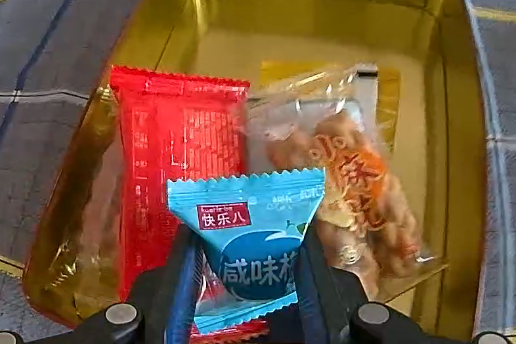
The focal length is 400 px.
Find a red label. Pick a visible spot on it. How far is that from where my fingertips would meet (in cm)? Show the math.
Where the fingertips would meet: pixel (247, 240), depth ≈ 13.1 cm
Red label: pixel (215, 216), depth ≈ 10.5 cm
Forward = object depth − fingertip depth = 10.5 − 13.1 = -2.6 cm
Right of the fingertips ≈ -0.8 cm
Down from the fingertips ≈ -1.3 cm
Straight-line distance = √(forward² + right² + down²) = √((-2.6)² + (-0.8)² + (-1.3)²) = 3.0 cm
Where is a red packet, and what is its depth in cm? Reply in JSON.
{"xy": [178, 125], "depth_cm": 15.9}
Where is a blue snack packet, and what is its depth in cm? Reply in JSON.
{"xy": [251, 220], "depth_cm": 10.5}
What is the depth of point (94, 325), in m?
0.072
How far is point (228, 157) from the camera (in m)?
0.164
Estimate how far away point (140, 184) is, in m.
0.144
